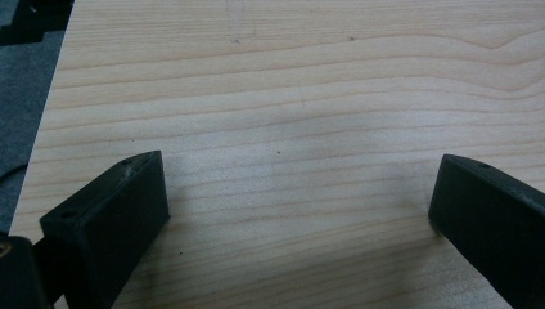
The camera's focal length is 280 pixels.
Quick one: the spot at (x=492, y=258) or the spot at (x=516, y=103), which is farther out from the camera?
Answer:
the spot at (x=516, y=103)
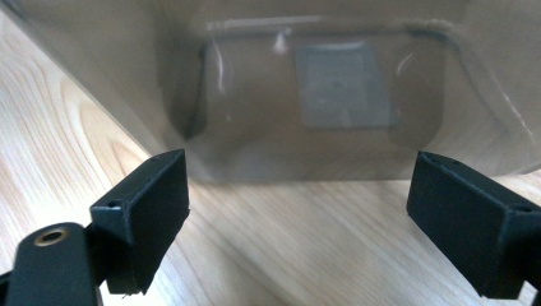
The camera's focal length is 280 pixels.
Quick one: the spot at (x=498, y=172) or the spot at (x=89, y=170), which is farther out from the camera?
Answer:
the spot at (x=89, y=170)
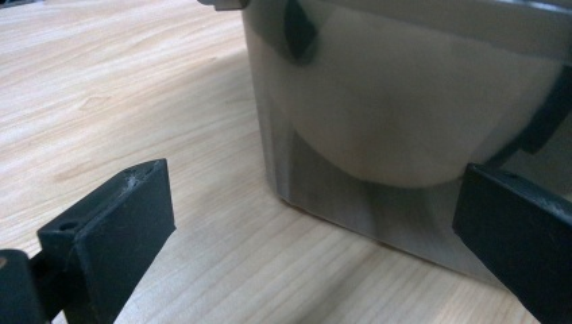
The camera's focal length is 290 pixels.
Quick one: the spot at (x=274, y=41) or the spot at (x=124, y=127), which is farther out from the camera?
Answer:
the spot at (x=124, y=127)
